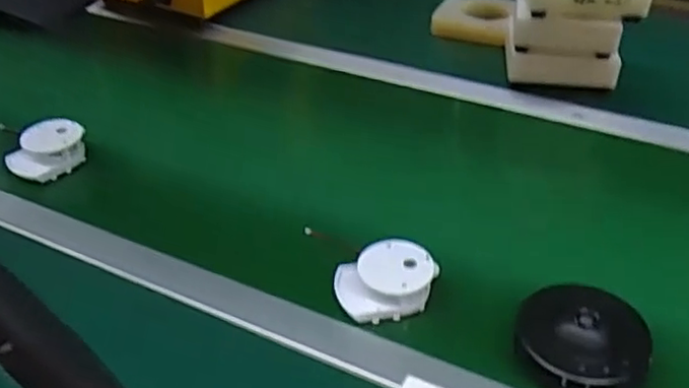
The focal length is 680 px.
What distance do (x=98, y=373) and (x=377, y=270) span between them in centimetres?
29.8

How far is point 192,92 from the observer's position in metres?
1.123

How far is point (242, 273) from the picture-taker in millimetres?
875

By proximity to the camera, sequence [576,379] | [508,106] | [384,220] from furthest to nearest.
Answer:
[384,220]
[508,106]
[576,379]

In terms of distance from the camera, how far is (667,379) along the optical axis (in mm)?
998

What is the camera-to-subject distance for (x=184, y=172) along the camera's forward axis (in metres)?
0.861

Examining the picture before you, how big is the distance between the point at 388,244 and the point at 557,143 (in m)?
0.521

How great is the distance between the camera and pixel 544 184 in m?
1.034

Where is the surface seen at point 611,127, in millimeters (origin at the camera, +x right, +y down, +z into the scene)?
(318, -79, 816)

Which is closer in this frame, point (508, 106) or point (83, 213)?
point (83, 213)

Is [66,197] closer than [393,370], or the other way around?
[393,370]

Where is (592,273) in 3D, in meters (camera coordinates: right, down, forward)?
(0.372, 0.120, 1.029)

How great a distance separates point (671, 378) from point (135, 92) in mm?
953

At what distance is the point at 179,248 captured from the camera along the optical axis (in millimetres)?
824

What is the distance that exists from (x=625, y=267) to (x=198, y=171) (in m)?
0.643

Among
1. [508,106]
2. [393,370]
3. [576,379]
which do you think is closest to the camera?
[576,379]

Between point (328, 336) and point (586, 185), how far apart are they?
0.595 m

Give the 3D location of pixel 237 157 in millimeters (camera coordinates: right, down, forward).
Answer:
(-145, -49, 928)

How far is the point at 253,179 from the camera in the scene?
3.000 feet

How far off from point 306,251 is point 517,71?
0.365m

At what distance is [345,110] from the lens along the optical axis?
1053 mm

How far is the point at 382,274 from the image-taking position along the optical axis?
572mm

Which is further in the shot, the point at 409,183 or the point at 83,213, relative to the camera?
the point at 409,183
